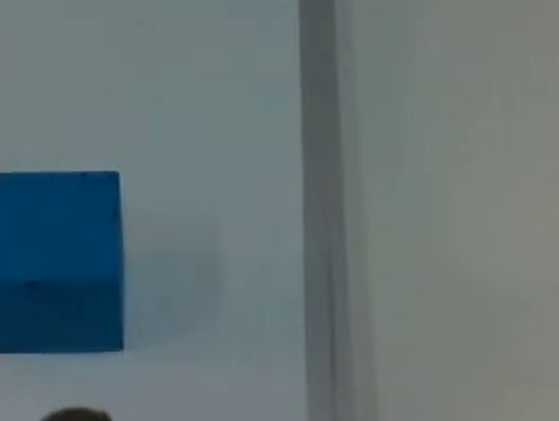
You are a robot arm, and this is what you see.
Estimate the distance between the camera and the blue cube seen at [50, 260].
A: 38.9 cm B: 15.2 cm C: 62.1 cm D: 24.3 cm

A

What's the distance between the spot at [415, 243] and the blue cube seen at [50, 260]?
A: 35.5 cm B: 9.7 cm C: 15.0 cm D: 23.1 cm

C

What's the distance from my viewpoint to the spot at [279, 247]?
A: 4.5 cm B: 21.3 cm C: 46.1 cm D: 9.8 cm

C

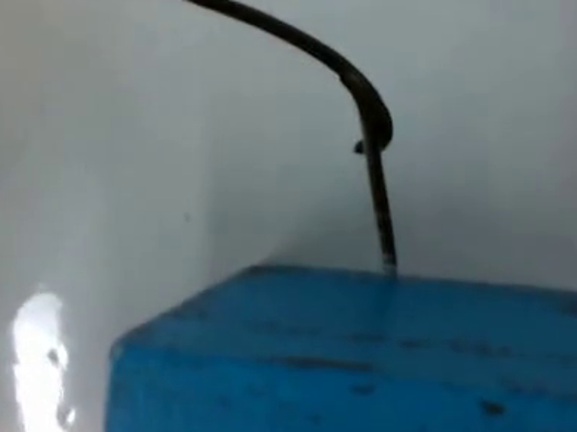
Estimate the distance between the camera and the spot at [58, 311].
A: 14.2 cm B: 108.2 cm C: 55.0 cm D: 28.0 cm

A

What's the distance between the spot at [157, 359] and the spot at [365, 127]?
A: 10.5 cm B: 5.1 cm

B

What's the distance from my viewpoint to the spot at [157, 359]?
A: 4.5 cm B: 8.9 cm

B

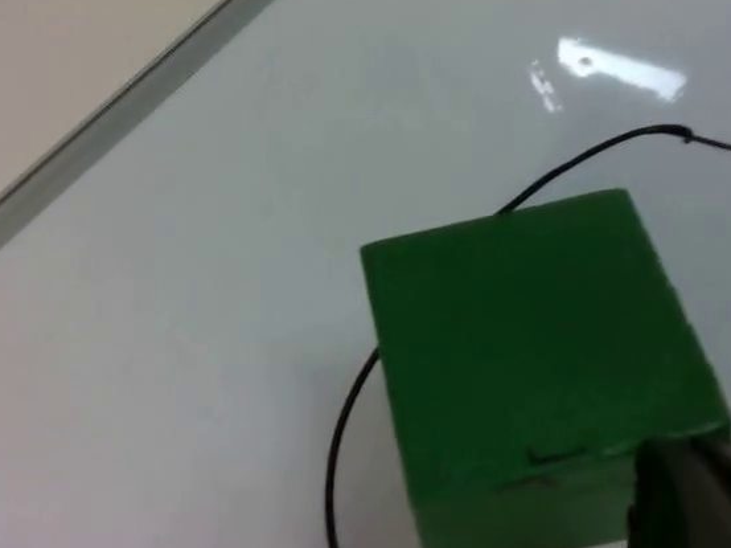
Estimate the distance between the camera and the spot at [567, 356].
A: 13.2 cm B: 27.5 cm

A

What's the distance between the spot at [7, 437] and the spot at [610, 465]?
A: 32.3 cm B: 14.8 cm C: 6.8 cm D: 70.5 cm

B

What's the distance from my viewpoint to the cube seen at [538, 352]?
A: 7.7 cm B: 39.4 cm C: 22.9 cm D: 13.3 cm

D

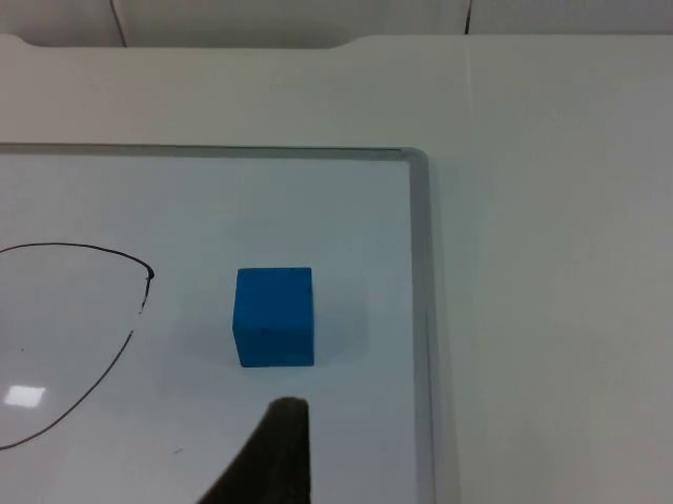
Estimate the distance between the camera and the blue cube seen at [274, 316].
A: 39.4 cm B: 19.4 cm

A

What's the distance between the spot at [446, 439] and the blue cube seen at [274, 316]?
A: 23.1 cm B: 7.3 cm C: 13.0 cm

C

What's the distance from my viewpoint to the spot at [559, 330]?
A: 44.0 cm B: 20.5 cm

A

